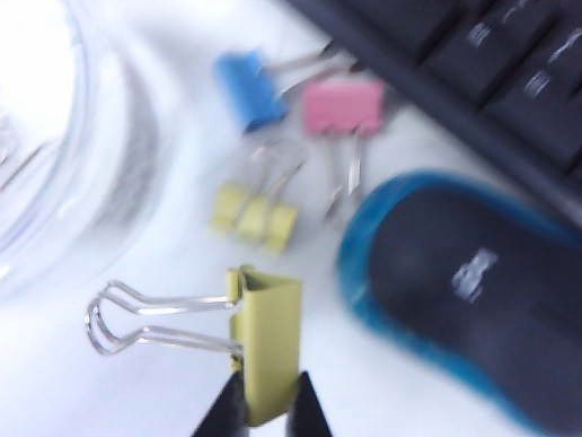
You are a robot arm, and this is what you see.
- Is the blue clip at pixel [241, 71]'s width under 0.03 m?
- yep
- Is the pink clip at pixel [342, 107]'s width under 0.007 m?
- nope
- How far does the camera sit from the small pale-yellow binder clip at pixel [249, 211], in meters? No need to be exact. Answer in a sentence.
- The depth of the small pale-yellow binder clip at pixel [249, 211] is 0.16 m.
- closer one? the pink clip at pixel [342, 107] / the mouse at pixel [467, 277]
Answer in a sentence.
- Out of the pink clip at pixel [342, 107] and the mouse at pixel [467, 277], closest to the camera is the mouse.
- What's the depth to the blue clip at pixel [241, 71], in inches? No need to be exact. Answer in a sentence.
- The blue clip at pixel [241, 71] sits 7 in from the camera.
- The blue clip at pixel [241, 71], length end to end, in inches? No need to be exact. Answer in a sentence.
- The maximum extent of the blue clip at pixel [241, 71] is roughly 1 in.
